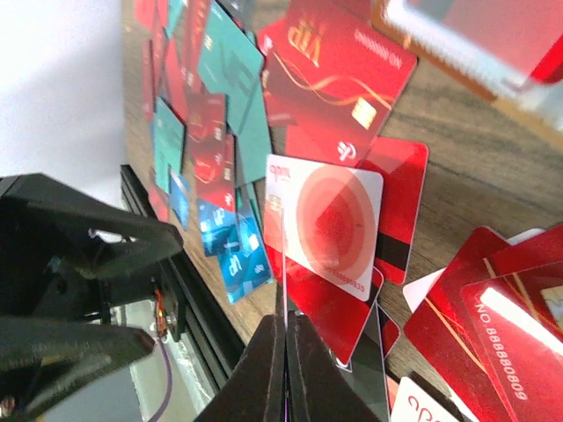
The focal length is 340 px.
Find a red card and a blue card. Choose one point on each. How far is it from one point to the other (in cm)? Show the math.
Red card: pixel (339, 75), depth ≈ 14.6 cm
Blue card: pixel (217, 223), depth ≈ 27.5 cm
Difference in the image plane ≈ 10.1 cm
Depth difference = 27.5 - 14.6 = 12.9 cm
Total distance = sqrt(difference in the image plane^2 + depth difference^2) = sqrt(10.1^2 + 12.9^2) = 16.4 cm
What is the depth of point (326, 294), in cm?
16.5
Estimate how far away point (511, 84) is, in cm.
8.3
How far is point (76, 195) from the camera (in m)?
0.160
